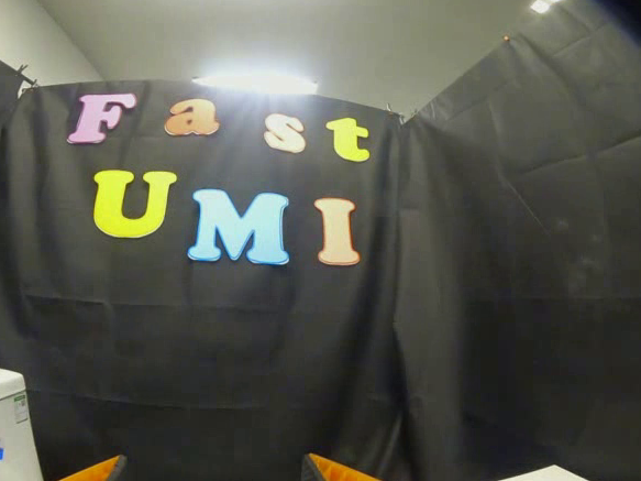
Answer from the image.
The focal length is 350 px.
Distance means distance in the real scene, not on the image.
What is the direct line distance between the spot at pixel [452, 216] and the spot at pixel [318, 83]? Just about 2.077 meters.
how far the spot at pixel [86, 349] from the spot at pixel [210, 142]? It comes to 1.084 meters.
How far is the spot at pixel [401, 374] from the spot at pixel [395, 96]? Straight line: 2.519 meters.
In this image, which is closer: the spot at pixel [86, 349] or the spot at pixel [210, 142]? Pretty sure it's the spot at pixel [86, 349].
